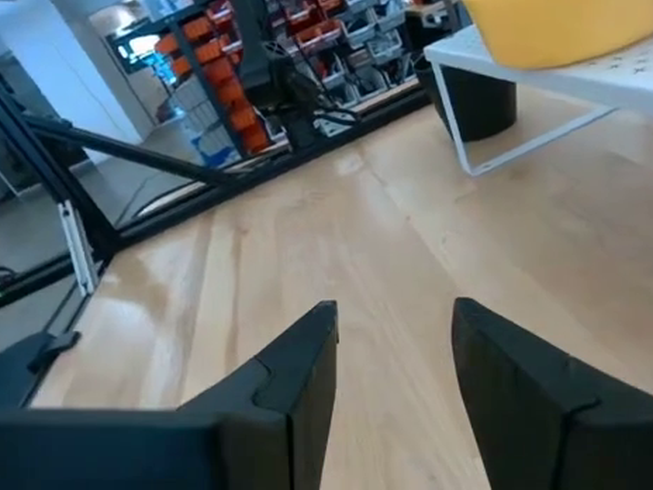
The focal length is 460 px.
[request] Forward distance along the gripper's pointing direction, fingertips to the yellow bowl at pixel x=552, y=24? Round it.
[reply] Around 15 cm forward.
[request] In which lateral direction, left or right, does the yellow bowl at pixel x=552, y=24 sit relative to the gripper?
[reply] The answer is right.
